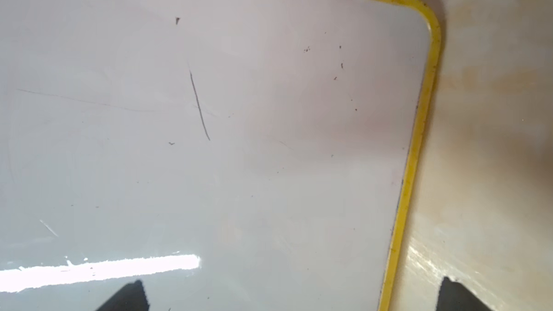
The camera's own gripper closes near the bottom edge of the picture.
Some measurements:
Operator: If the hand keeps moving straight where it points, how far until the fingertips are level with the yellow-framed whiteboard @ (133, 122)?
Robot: 8.3 cm
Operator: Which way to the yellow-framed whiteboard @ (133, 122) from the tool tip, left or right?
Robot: left
